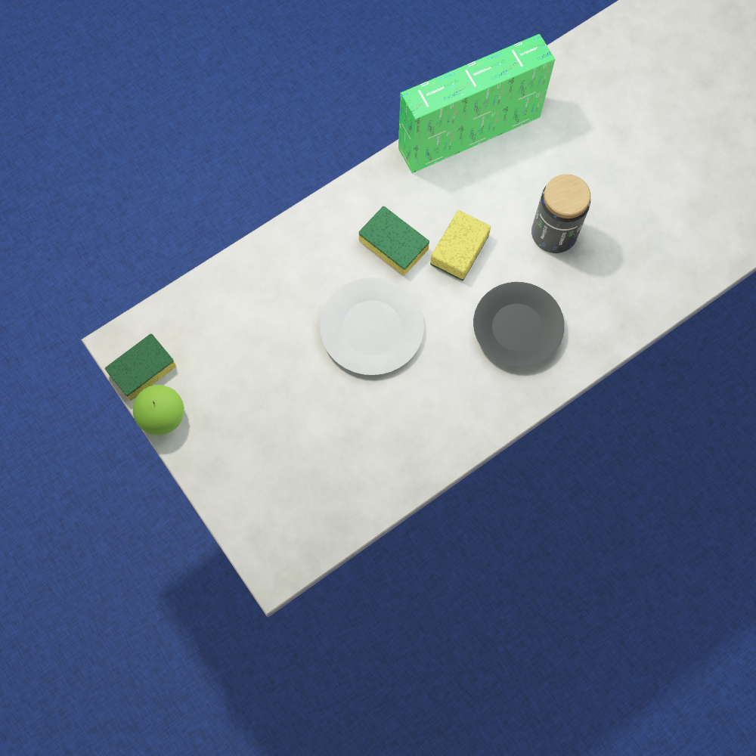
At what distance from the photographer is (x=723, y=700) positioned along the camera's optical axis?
2550mm

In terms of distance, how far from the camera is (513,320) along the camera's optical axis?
1911mm

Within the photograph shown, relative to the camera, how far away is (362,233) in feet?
6.33

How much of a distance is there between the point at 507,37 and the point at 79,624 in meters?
1.93

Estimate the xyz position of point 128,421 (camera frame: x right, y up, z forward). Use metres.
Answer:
(-0.620, -0.108, 2.754)

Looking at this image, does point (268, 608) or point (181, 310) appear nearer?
point (268, 608)

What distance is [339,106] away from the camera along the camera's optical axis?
303.4 cm

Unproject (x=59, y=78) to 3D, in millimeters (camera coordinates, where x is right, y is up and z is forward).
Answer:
(-879, 827, 3061)

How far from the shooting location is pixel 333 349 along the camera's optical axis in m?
1.89

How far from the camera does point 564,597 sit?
8.602 ft

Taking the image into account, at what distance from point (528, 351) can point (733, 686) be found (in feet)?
3.80

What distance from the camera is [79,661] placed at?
101.33 inches

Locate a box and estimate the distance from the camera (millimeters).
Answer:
(474, 103), 1872 millimeters

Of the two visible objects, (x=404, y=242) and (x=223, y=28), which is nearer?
(x=404, y=242)

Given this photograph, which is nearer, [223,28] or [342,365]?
[342,365]

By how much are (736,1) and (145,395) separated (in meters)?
1.34

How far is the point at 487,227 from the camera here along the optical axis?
1.93 m

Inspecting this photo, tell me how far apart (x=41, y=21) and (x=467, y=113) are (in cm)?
173.5
